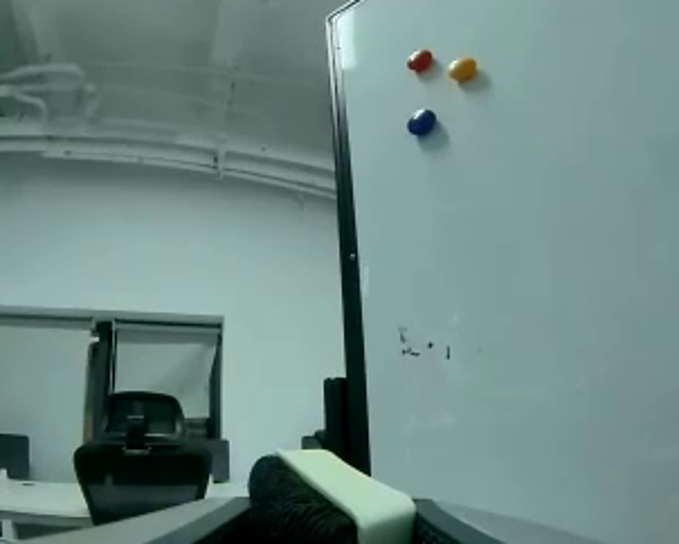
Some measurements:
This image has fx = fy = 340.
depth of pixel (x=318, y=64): 97.9 in
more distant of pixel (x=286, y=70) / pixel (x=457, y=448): Pixel (x=286, y=70)
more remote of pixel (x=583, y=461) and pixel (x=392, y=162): Pixel (x=392, y=162)
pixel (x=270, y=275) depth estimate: 94.1 in
